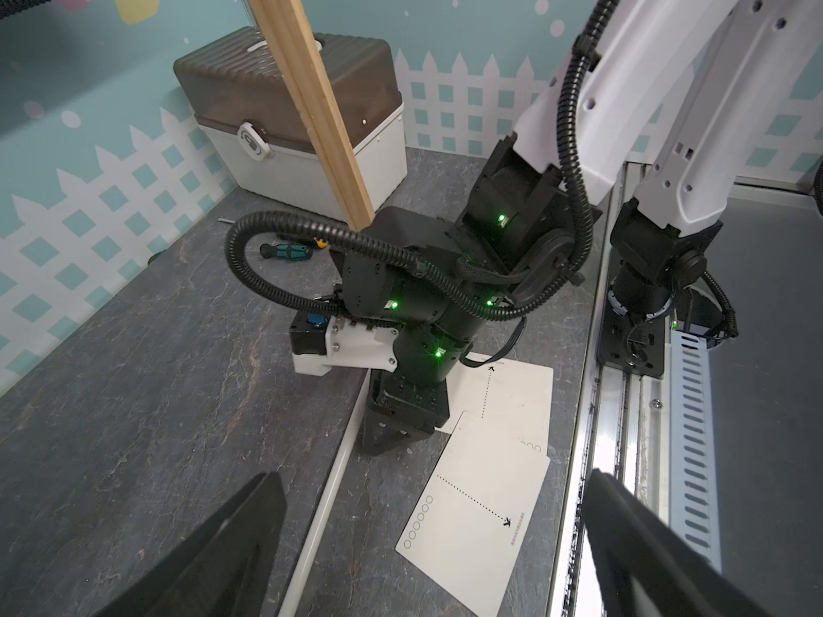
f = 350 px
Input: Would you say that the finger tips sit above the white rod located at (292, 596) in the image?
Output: yes
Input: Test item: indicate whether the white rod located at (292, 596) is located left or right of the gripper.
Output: left
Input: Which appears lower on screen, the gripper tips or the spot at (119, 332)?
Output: the gripper tips
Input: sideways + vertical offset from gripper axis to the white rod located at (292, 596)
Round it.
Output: left: 5 in, down: 11 in
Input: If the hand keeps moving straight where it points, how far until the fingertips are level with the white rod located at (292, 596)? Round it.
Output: 4 in
